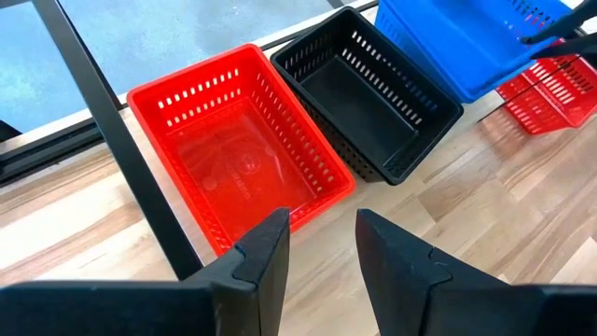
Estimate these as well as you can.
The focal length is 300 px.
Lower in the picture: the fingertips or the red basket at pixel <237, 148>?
The fingertips
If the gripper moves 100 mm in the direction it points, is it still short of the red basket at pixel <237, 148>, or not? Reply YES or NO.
YES
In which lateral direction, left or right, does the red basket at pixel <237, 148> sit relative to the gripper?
Left
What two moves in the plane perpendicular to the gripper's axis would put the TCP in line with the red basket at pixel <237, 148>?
72 mm to the left, 24 mm down
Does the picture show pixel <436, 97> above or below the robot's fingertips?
Above
